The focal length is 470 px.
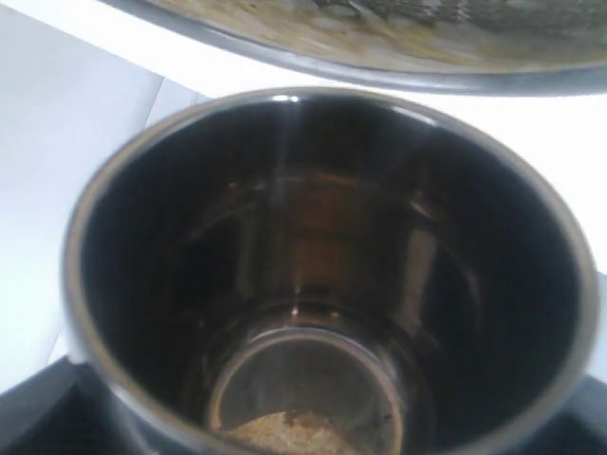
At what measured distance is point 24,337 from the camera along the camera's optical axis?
766 millimetres

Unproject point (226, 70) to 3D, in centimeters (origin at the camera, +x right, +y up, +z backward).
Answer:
(-5.6, 10.1, -34.6)

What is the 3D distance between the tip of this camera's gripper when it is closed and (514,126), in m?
0.204

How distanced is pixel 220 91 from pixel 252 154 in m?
0.311

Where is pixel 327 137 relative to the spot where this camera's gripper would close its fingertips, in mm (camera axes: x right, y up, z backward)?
(4, 48, 12)

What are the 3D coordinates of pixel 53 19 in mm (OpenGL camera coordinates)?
(-201, 151, -380)

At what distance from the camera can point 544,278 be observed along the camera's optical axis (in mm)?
85

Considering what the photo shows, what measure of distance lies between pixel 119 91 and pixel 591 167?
751 mm

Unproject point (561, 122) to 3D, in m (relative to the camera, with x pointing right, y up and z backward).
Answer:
(0.134, 0.043, -0.244)

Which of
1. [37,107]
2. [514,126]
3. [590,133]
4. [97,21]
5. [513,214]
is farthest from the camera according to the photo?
[37,107]

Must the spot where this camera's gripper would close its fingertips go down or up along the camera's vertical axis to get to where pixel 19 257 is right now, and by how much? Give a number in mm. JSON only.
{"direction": "down", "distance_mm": 51}

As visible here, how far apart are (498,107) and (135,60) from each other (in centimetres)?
30.6

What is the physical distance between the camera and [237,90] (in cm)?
37.6

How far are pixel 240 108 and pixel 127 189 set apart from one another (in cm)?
2.9

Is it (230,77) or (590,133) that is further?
(230,77)

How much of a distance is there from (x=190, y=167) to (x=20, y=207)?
0.797m

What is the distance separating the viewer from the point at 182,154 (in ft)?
0.317

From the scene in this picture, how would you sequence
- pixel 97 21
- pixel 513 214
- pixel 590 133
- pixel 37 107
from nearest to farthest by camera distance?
pixel 513 214
pixel 590 133
pixel 97 21
pixel 37 107

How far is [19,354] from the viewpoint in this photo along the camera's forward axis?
76.3 centimetres

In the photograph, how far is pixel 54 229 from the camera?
2.580 feet

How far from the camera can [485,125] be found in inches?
11.02

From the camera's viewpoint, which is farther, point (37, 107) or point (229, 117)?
point (37, 107)

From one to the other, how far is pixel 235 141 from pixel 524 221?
6.1 centimetres

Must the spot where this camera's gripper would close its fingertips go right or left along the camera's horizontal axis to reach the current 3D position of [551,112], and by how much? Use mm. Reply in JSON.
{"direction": "right", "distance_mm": 123}

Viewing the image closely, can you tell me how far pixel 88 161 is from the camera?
0.807 meters

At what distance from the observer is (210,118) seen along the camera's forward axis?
97mm

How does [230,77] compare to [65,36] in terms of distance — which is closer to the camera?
[230,77]
